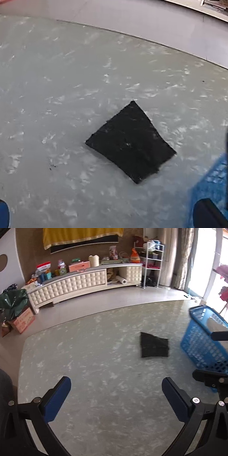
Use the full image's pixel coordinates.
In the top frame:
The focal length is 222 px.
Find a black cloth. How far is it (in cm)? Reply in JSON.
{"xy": [130, 140], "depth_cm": 27.3}
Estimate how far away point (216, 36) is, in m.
1.150
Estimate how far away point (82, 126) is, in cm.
28.8
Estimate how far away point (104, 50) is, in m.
0.363
